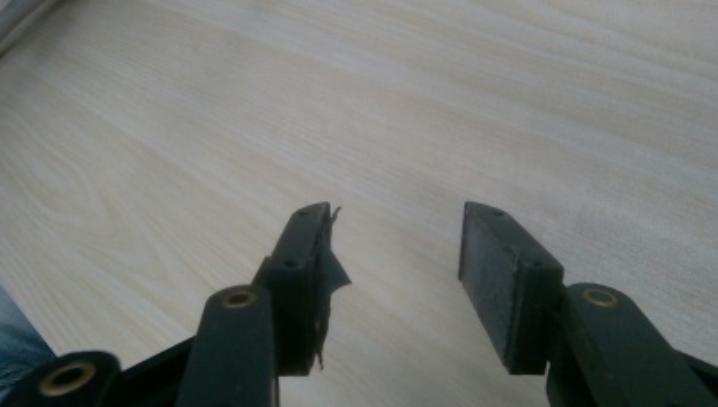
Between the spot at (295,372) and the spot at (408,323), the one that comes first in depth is the spot at (295,372).
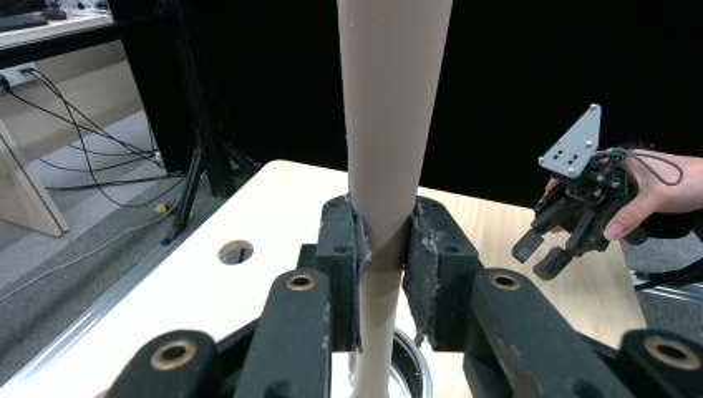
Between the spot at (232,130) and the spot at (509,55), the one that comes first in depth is the spot at (509,55).
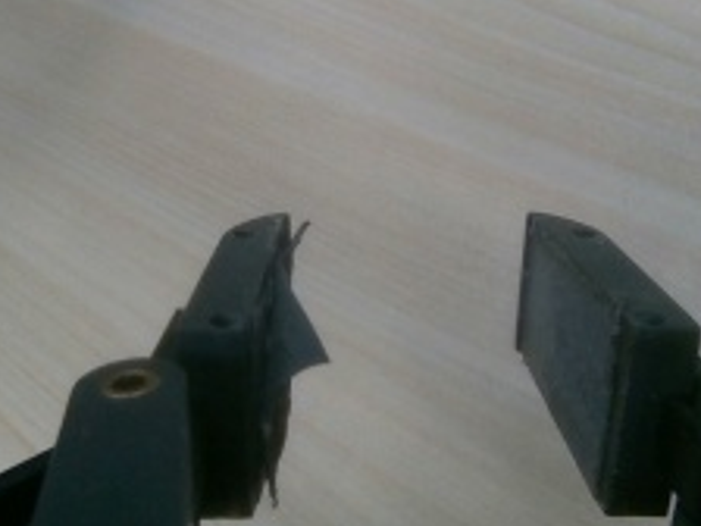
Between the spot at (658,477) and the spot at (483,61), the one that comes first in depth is the spot at (658,477).
